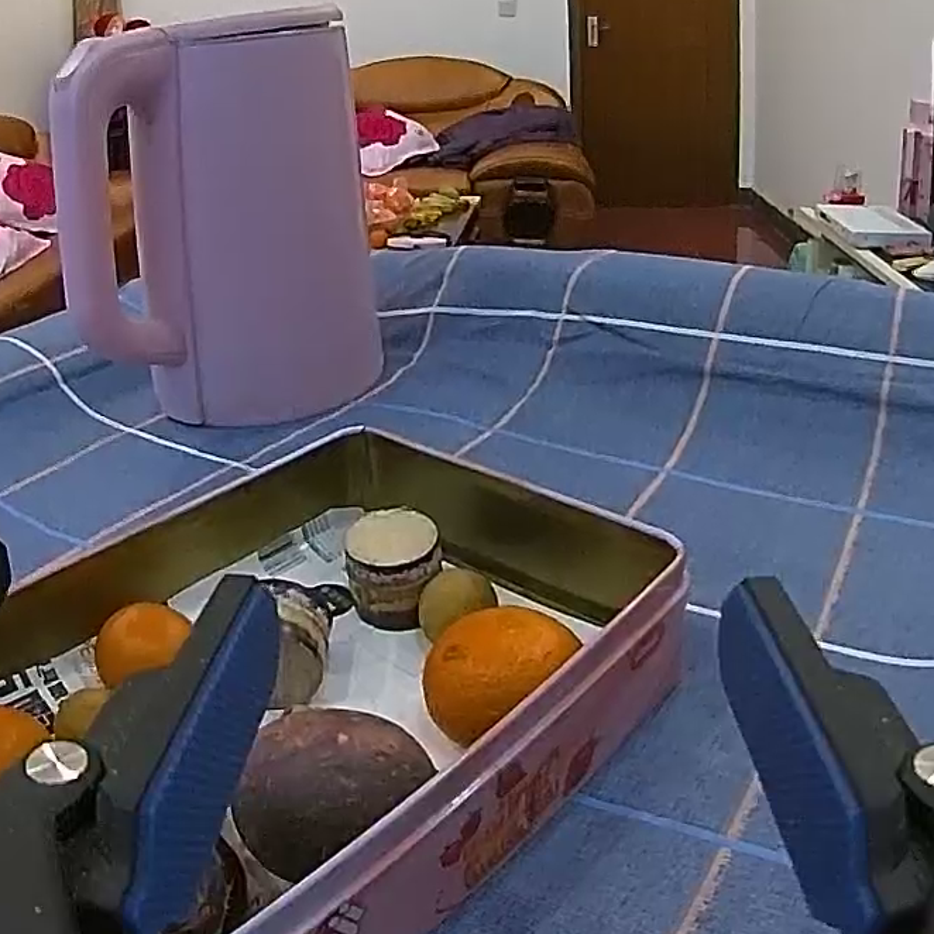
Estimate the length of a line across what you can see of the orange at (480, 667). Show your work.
Physical size ≈ 4.2 cm
Edge pixels: (429, 711), (543, 614)
Size in the image = √((543 − 429)² + (711 − 614)²) = 150 px
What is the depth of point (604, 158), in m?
4.348
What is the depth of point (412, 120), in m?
3.553
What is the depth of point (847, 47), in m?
2.869
